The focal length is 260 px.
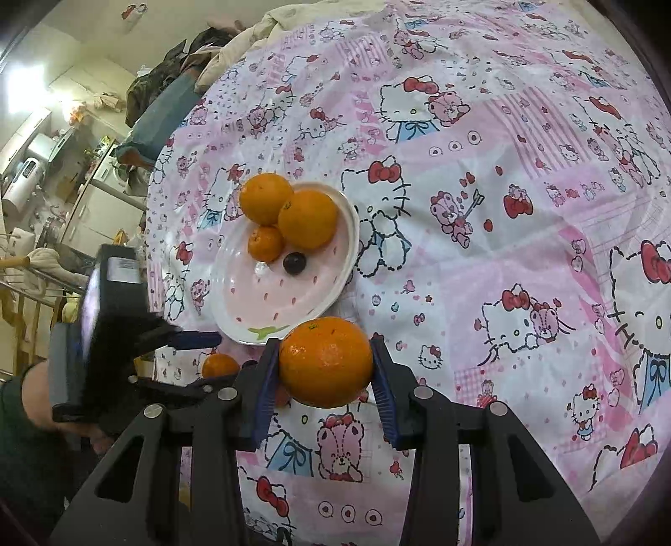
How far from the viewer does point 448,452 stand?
0.050 meters

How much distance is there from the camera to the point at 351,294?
0.745 feet

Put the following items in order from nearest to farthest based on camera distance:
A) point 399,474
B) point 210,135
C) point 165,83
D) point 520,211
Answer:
point 399,474 < point 520,211 < point 210,135 < point 165,83

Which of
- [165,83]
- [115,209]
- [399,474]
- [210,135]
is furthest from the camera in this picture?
[115,209]

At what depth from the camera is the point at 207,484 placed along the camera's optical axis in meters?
0.041

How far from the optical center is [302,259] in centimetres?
27.3

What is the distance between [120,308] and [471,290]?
0.233m

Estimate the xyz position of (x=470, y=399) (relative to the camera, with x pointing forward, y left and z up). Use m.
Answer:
(0.144, -0.100, -0.082)

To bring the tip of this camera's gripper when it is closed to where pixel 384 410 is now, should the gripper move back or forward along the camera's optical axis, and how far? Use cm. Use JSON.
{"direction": "back", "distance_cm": 4.8}

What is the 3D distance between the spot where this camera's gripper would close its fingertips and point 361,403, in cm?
9.4

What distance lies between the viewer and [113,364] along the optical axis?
105 mm

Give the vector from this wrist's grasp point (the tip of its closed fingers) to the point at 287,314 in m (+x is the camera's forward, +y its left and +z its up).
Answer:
(0.132, 0.039, 0.001)

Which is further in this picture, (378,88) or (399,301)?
(378,88)

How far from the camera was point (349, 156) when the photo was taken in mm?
284

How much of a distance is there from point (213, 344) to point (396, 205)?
22.7cm

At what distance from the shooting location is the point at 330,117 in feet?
1.083

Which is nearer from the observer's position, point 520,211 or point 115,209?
point 520,211

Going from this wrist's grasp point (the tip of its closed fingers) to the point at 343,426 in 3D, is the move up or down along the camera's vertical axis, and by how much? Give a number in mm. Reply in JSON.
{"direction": "down", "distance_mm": 86}

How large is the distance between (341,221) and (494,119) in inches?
7.79

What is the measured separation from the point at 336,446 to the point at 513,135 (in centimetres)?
32.3

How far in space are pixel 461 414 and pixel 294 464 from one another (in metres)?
0.191

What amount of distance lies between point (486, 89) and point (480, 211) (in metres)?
0.152

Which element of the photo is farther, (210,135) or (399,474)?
(210,135)

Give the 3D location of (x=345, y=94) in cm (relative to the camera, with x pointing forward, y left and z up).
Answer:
(32.9, -3.2, 28.9)

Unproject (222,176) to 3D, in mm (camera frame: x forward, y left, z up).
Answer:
(418, 185, 186)

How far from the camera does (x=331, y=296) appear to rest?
21.8 centimetres

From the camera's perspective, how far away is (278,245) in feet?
0.948
